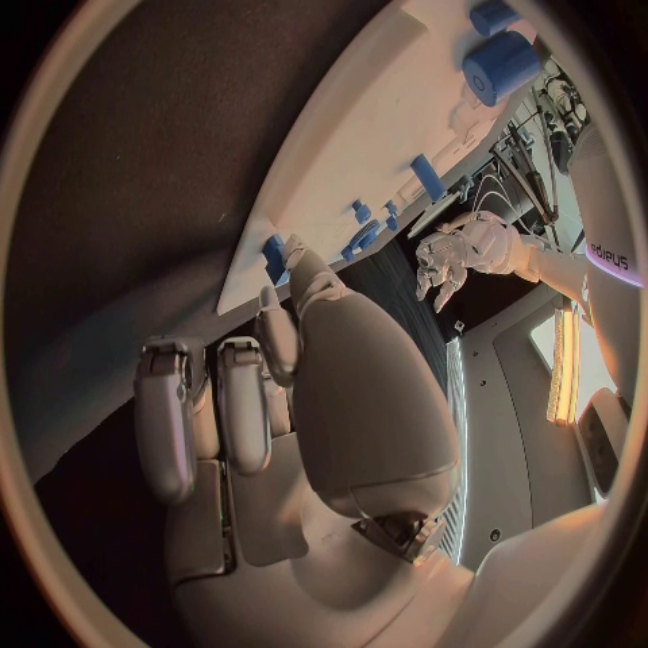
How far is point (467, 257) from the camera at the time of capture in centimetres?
31.7

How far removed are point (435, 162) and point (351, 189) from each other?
0.183m

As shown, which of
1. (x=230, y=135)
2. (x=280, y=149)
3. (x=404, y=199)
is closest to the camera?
(x=230, y=135)

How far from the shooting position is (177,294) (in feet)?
0.339

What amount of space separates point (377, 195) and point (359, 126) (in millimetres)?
112

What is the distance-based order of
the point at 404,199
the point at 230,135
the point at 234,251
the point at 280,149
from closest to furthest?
the point at 230,135 → the point at 280,149 → the point at 234,251 → the point at 404,199

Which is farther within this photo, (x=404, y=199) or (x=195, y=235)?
(x=404, y=199)

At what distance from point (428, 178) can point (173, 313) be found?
0.228 metres

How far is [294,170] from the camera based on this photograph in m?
0.073

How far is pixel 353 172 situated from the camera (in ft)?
0.312

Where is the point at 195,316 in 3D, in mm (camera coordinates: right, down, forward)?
(-115, -6, 147)

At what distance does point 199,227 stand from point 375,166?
11.4cm

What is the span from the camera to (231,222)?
0.093 meters

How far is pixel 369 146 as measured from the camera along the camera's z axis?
78 mm

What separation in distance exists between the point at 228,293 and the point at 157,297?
0.073 m

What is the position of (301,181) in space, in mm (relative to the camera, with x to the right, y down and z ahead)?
(-8, -54, 76)

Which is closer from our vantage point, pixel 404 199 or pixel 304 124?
pixel 304 124

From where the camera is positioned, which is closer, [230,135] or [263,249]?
[230,135]

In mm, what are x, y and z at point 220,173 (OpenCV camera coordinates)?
(-42, -52, 62)

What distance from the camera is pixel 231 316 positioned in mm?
227

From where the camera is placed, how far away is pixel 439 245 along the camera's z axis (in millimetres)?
339

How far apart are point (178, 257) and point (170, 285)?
0.021 metres

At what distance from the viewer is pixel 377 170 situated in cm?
11.0
